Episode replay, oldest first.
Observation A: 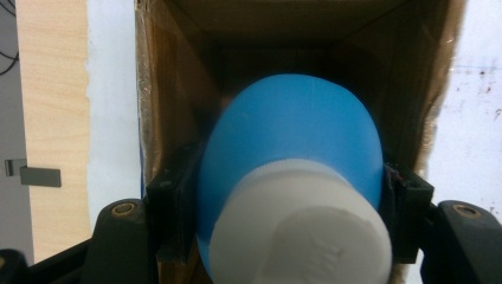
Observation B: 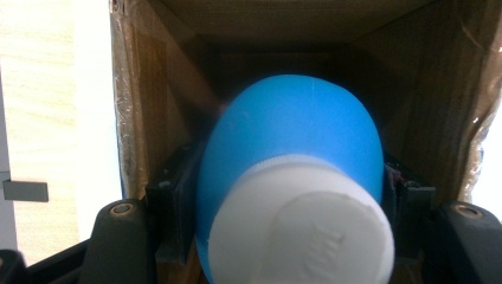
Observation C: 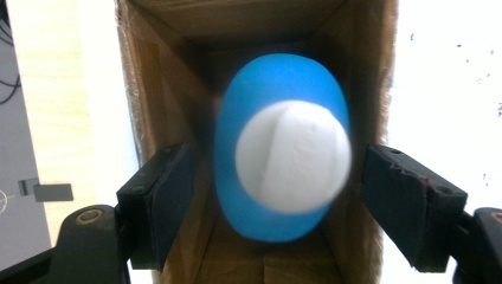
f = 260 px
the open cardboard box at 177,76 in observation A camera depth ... 11.2 centimetres
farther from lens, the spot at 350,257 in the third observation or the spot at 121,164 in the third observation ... the spot at 121,164 in the third observation
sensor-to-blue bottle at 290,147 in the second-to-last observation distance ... 6.9 centimetres
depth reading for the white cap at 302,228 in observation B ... 5.1 centimetres
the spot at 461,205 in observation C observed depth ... 6.1 centimetres
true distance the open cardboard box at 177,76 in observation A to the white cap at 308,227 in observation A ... 8.8 centimetres
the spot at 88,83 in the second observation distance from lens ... 23.0 centimetres
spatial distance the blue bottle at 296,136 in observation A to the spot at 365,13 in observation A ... 7.9 centimetres
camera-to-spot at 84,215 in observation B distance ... 25.7 centimetres
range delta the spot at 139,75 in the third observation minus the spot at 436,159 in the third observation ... -17.1 centimetres
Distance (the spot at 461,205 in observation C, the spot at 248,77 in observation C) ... 8.1 centimetres
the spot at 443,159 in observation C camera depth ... 27.0 centimetres
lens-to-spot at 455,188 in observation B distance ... 6.4 centimetres
